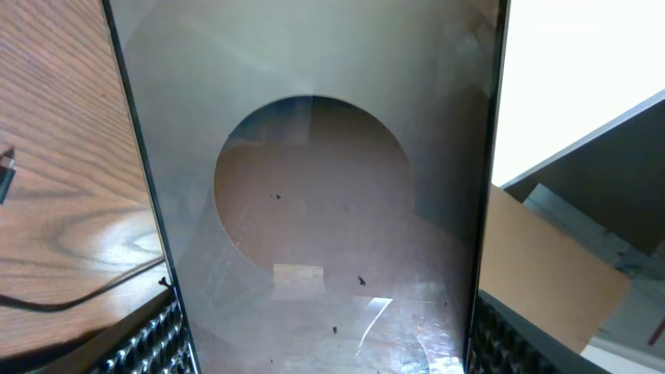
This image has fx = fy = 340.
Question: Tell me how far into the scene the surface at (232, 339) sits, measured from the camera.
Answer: roughly 0.093 meters

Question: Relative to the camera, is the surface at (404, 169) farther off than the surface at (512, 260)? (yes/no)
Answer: no

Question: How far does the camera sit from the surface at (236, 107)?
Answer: roughly 0.075 meters

